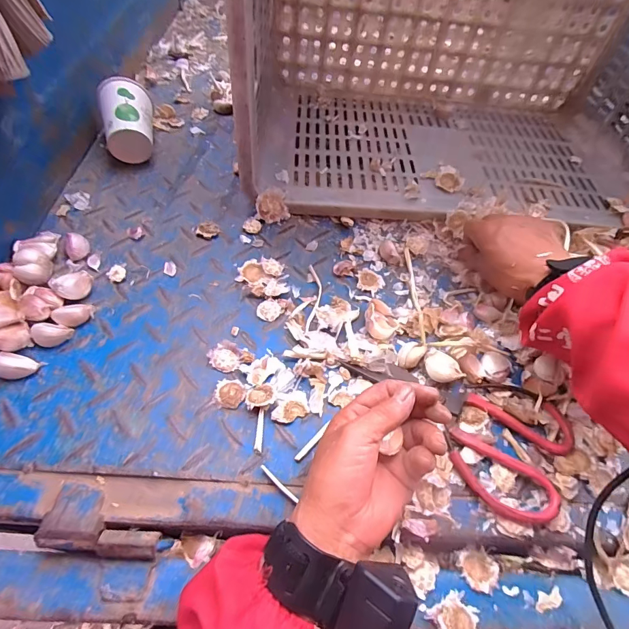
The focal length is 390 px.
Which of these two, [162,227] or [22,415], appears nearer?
[22,415]

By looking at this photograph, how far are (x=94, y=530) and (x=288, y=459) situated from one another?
145 mm

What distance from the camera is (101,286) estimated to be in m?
0.392

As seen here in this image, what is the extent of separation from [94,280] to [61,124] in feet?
0.691

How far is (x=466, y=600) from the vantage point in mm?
283

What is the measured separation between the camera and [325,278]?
42.0cm

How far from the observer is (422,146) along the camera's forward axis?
546mm

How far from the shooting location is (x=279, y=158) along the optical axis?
0.504m

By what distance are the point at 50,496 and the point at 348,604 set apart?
224 mm

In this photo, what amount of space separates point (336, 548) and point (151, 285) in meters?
0.299

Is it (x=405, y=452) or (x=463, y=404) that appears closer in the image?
(x=405, y=452)

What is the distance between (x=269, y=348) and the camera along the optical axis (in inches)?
14.51

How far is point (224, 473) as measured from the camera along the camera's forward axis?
301 mm

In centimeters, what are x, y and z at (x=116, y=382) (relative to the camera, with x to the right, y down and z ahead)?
(-17.2, 5.9, 33.6)

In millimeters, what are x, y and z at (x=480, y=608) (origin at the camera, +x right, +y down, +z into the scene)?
(120, 213, 281)

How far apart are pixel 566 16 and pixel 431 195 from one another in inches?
13.87

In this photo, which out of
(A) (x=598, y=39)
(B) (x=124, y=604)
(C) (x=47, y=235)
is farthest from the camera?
(A) (x=598, y=39)

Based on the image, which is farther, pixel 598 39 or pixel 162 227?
pixel 598 39

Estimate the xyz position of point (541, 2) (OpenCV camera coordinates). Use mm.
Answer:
(314, -432, 536)

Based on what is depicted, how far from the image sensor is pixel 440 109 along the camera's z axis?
2.007 ft

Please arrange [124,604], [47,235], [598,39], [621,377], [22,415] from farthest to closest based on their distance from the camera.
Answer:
1. [598,39]
2. [47,235]
3. [22,415]
4. [124,604]
5. [621,377]

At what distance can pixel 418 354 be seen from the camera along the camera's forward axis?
358 mm

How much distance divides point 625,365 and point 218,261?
0.360m
